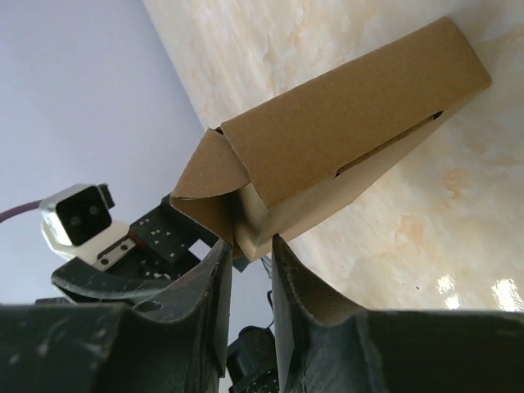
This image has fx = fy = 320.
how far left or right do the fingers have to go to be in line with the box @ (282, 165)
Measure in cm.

right 1.0

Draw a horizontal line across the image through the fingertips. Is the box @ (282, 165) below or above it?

above

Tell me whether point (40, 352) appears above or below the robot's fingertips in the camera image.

below

